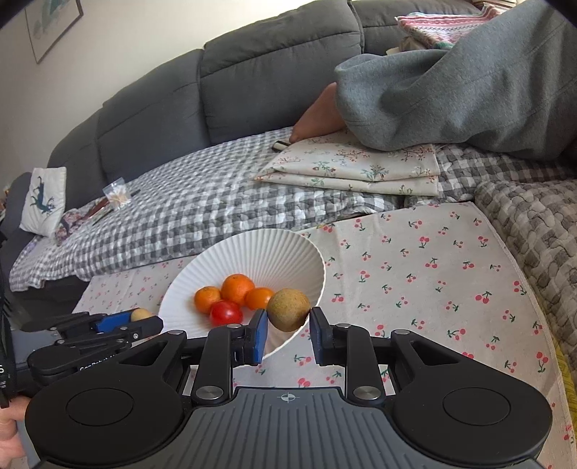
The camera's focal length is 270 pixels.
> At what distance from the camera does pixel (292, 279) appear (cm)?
31.3 centimetres from the camera.
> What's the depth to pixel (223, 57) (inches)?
It's 29.8 inches away.
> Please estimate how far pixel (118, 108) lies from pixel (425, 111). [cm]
roughly 120.2 centimetres
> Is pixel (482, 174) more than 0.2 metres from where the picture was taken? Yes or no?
Yes
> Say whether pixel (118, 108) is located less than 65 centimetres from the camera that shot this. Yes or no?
No
